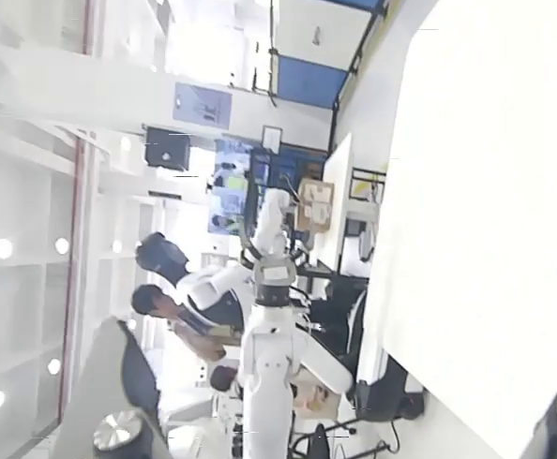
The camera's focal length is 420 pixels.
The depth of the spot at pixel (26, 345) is 4721 millimetres.
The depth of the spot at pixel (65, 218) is 5336 millimetres.
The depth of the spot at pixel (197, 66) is 5887 millimetres.
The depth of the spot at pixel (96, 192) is 5502 millimetres.
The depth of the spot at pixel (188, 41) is 5887 millimetres.
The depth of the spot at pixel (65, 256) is 5319 millimetres.
